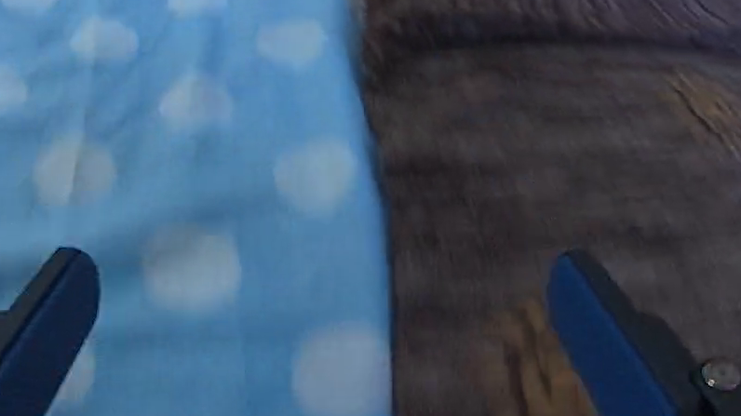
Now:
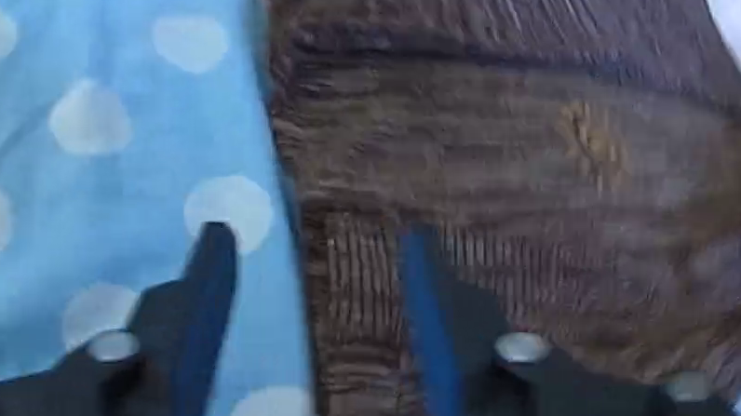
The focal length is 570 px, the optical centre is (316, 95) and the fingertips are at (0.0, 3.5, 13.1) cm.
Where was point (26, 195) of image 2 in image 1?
[132, 157]
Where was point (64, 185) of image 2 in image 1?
[167, 150]
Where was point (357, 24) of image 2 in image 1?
[444, 14]
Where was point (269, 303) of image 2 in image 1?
[349, 250]
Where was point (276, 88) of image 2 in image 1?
[368, 74]
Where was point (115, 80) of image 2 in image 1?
[221, 73]
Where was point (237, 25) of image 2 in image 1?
[336, 29]
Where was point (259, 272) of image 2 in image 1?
[341, 222]
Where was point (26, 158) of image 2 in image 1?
[136, 131]
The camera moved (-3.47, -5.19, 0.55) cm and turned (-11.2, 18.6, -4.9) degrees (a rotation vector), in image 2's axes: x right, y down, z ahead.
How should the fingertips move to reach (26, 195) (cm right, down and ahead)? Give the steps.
Match in image 1: (132, 157)
Lens distortion: noticeable, but triangulation still works here
Corrected for the turn = (132, 157) rotated by (11.2, -18.6, 4.9) degrees = (-107, 17)
Parallax in y = 17 - 195 = -178 px
Pixels from centre = 17 - 95 = -78 px
Depth = (focal length · move down - pixels from centre · move ahead) / parallax = (570 · (-5.19) - (-78) · 0.55) / (-178) = (-2958.3 - (-42.9)) / (-178) = -2915.4 / (-178) = 16.4 cm
Right of the camera ≈ -9.3 cm
Down from the camera ≈ 3.2 cm
Offset = (right, down, depth) - fingertips = (-9.3, 3.2, 16.4) - (0.0, 3.5, 13.1) = (-9.3, -0.3, 3.3) cm
Would the fingertips close on that exact spot? no
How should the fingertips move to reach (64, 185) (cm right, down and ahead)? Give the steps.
Match in image 1: (167, 150)
Lens distortion: noticeable, but triangulation still works here
Corrected for the turn = (167, 150) rotated by (11.2, -18.6, 4.9) degrees = (-59, 13)
Parallax in y = 13 - 185 = -172 px
Pixels from centre = 13 - 95 = -82 px
Depth = (focal length · move down - pixels from centre · move ahead) / parallax = (570 · (-5.19) - (-82) · 0.55) / (-172) = (-2958.3 - (-45.1)) / (-172) = -2913.2 / (-172) = 16.9 cm
Right of the camera ≈ -8.1 cm
Down from the camera ≈ 2.9 cm
Offset = (right, down, depth) - fingertips = (-8.1, 2.9, 16.9) - (0.0, 3.5, 13.1) = (-8.1, -0.6, 3.8) cm
Would the fingertips close on that exact spot? no
